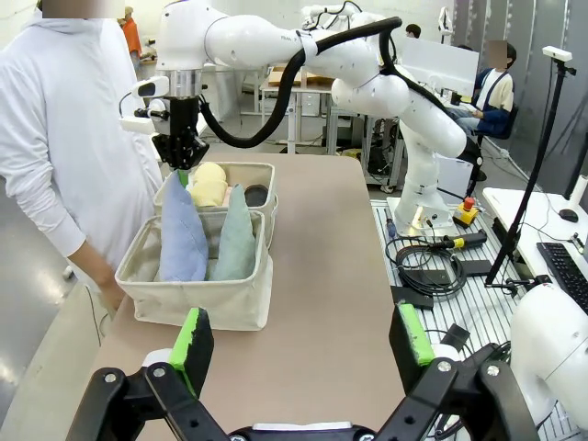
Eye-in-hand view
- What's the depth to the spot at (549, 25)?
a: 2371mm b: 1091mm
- a
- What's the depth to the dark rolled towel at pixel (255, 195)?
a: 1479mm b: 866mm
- b
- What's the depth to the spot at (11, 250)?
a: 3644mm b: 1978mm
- b
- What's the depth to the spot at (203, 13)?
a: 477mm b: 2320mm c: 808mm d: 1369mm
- a
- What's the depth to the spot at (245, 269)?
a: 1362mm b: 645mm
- b
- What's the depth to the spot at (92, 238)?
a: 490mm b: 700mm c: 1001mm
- b
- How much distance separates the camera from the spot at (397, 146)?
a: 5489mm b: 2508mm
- b
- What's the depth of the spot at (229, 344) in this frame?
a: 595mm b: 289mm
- a
